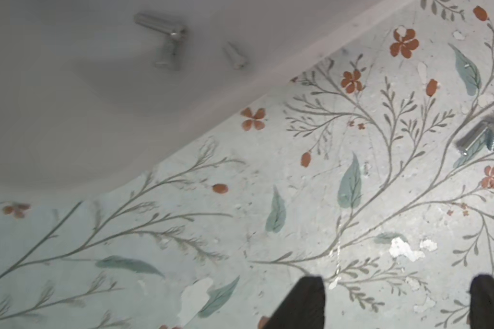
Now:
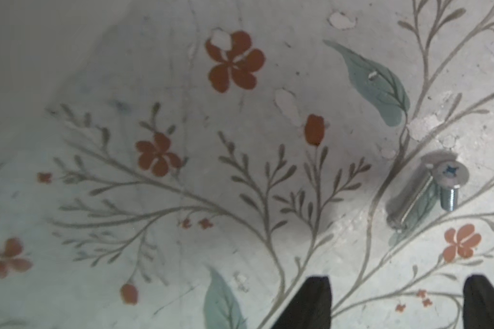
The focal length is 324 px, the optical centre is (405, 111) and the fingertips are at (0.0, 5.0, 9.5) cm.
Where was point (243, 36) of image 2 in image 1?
[412, 31]
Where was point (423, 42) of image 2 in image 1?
out of view
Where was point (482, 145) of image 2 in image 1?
out of view
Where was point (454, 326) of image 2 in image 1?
[478, 236]
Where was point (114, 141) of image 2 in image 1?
[334, 68]
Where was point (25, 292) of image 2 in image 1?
[253, 143]
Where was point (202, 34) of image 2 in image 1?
[394, 25]
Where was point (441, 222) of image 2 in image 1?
[484, 160]
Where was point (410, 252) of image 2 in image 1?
[463, 175]
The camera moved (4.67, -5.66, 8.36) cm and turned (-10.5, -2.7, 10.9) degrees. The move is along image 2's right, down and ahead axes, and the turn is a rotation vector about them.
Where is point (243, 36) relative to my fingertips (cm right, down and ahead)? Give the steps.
In image 1: (412, 31)
Lens distortion: small
Corrected for the turn = (412, 31) rotated by (10.5, 2.7, -10.9) degrees = (406, -37)
Shift in x = 406 - 243 = 163 px
Pixels from centre = 406 - 405 = 1 px
Depth = (focal length · move right - pixels from centre · move ahead) / shift = (324 · 4.67 - 1 · 8.36) / 163 = (1513.08 - 8.36) / 163 = 1504.72 / 163 = 9.2 cm
Right of the camera = (x - centre x) · depth / focal length = (243 - 405) · 9.2 / 324 = -4.6 cm
Down from the camera = (y - centre y) · depth / focal length = (36 - 111) · 9.2 / 324 = -2.1 cm
From the fingertips = (right, down, depth) - fingertips = (-4.6, -2.1, 9.2) - (0.0, 5.0, 9.5) = (-4.6, -7.1, -0.3) cm
Would the fingertips close on that exact spot? no
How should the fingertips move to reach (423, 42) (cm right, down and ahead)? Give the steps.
In image 1: out of view, so can't triangulate
Estimated depth ≈ 9.9 cm
Right of the camera = (x - centre x) · depth / focal length = (423 - 405) · 9.9 / 324 = 0.6 cm
Down from the camera = (y - centre y) · depth / focal length = (42 - 111) · 9.9 / 324 = -2.1 cm
From the fingertips = (right, down, depth) - fingertips = (0.6, -2.1, 9.9) - (0.0, 5.0, 9.5) = (0.6, -7.1, 0.4) cm
Would the fingertips close on that exact spot? no
